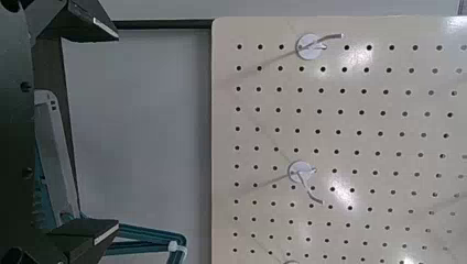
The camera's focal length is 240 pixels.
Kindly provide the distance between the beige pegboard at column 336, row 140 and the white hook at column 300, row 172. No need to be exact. around 7 cm
